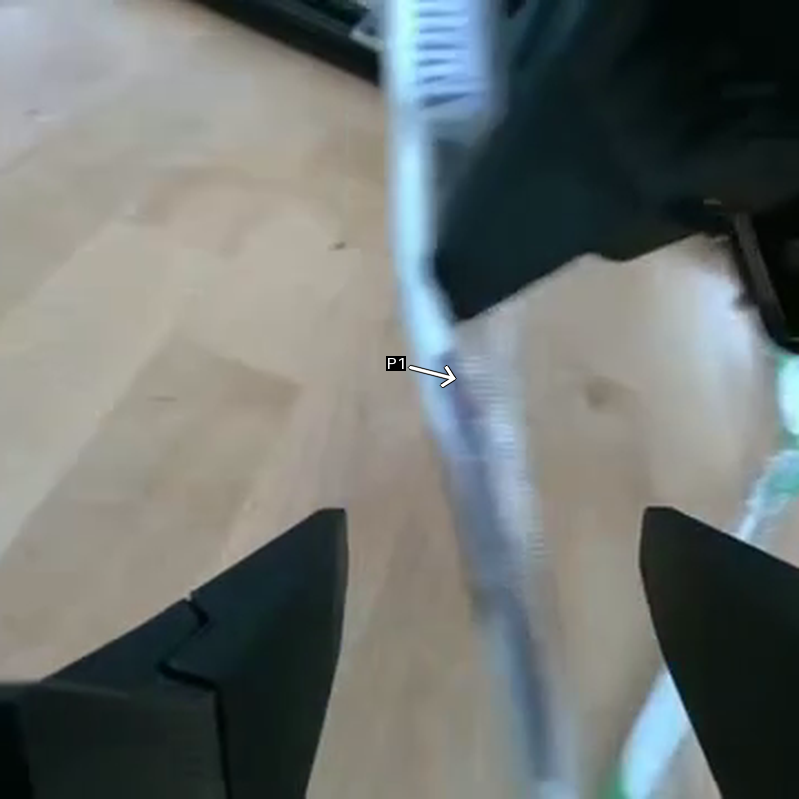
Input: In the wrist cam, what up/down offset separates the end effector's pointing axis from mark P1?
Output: up by 0.9 inches
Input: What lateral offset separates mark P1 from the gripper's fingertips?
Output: left by 0.2 inches
